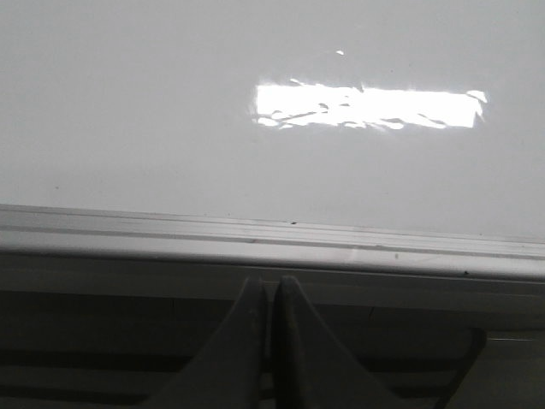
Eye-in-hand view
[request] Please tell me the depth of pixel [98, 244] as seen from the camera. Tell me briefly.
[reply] Pixel [98, 244] has a depth from the camera of 0.194 m.
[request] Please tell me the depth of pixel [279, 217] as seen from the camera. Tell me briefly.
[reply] Pixel [279, 217] has a depth from the camera of 0.210 m.
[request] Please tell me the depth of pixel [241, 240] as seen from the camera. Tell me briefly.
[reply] Pixel [241, 240] has a depth from the camera of 0.202 m.
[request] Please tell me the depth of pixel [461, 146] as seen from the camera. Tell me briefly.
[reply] Pixel [461, 146] has a depth from the camera of 0.229 m.
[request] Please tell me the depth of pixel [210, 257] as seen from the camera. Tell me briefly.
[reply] Pixel [210, 257] has a depth from the camera of 0.198 m.
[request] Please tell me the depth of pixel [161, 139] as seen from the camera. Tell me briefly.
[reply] Pixel [161, 139] has a depth from the camera of 0.210 m.
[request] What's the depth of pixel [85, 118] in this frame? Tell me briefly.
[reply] Looking through the camera, pixel [85, 118] is about 0.207 m away.
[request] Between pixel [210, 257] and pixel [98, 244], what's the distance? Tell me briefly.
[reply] A straight line from pixel [210, 257] to pixel [98, 244] would be 0.050 m long.
